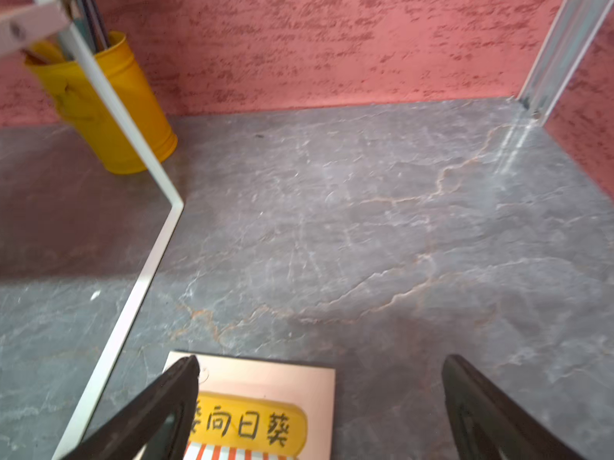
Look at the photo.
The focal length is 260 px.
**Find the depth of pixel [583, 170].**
Looks like 248 mm.

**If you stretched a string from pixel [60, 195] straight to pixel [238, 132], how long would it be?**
Straight line: 219 mm.

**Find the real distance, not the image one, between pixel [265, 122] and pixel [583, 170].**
Around 368 mm.

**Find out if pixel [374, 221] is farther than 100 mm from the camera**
Yes.

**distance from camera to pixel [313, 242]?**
Maybe 231 mm.

